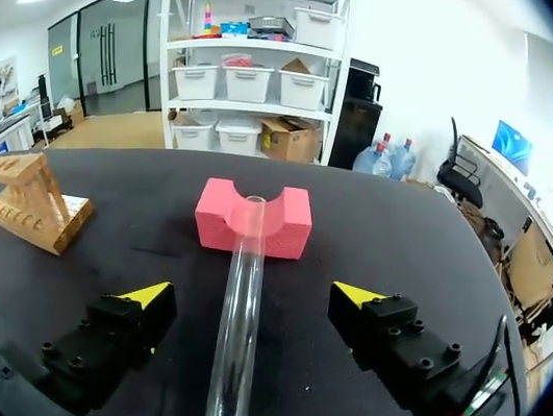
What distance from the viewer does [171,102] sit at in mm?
1209

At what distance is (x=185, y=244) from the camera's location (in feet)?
0.543

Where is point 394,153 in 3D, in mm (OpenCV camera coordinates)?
(1006, -455, 1644)

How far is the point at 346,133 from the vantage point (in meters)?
1.530

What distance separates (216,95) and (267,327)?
1468 mm

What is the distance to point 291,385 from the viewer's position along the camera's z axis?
0.315ft

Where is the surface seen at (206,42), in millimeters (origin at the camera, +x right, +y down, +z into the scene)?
(-389, -984, 981)

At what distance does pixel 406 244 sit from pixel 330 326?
133mm

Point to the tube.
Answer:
(239,325)

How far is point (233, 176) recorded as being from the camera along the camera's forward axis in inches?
9.88

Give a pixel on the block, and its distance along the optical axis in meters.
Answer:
(285, 223), 0.146 meters

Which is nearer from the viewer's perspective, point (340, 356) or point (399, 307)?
point (399, 307)

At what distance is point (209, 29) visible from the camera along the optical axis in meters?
1.005

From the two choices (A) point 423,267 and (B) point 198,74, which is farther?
(B) point 198,74

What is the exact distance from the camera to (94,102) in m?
2.506

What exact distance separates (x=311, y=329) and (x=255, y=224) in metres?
0.082

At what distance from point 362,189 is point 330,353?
0.212 meters

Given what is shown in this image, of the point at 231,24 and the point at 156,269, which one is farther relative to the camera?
the point at 231,24

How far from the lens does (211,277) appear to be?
0.146 meters
